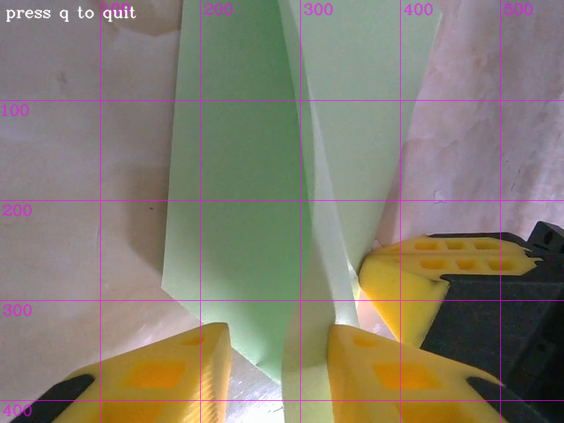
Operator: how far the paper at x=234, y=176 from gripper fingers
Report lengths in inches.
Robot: That's about 1.9 inches.
